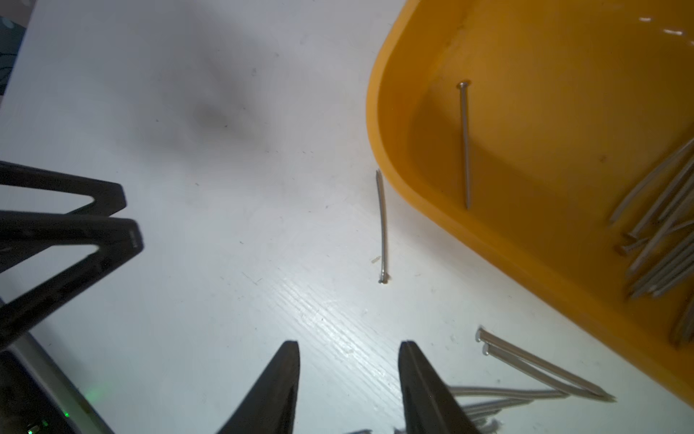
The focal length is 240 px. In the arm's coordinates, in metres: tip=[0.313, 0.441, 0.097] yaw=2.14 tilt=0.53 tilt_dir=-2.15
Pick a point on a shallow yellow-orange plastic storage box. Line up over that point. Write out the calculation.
Shallow yellow-orange plastic storage box: at (579, 73)
Where the gripper would land: (375, 293)
Offset right in the image ≈ 0.119 m
Offset up in the image ≈ 0.130 m
Image right, in the arm's axes = (cos(yaw), sin(yaw)) = (cos(2.14), sin(2.14)) = (-0.539, 0.842)
Image up, in the arm's axes = (-sin(yaw), cos(yaw)) = (-0.842, -0.539)
Move = offset right * image right + offset up * image up = 0.119 * (-0.539, 0.842) + 0.130 * (-0.842, -0.539) = (-0.174, 0.030) m
New position = tip + move = (0.313, 0.441) + (-0.174, 0.030) = (0.139, 0.471) m
Length of the move = sqrt((-0.174)^2 + 0.030^2) = 0.177 m
Lined up already (within 0.02 m)? 0.177 >= 0.02, so no
